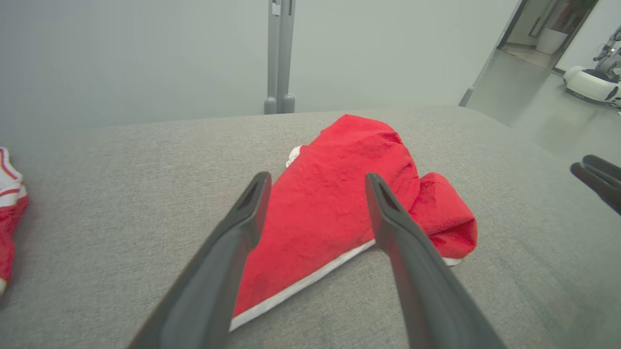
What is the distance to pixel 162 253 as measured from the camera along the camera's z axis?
188mm

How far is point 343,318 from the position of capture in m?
0.175

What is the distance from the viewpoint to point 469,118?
0.498 metres

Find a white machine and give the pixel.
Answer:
[595,83]

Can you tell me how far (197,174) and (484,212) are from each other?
13.07 inches

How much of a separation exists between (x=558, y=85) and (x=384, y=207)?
3.405 m

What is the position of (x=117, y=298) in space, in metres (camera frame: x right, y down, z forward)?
(-0.136, 0.092, 0.160)

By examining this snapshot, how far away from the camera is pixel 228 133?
0.322m

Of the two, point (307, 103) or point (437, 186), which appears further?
point (307, 103)

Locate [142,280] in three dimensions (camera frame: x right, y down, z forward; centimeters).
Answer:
(-12.5, 8.4, 17.1)

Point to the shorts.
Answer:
[335, 203]

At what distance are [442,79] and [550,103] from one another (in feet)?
5.468

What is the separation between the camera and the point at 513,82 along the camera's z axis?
6.878 ft

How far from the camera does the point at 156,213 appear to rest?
213 millimetres

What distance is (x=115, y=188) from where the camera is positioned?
0.744 ft

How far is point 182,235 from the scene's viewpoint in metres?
0.201

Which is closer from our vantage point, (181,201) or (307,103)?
(181,201)

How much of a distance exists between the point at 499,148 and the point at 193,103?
2.239 ft

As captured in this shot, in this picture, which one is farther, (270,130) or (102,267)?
(270,130)
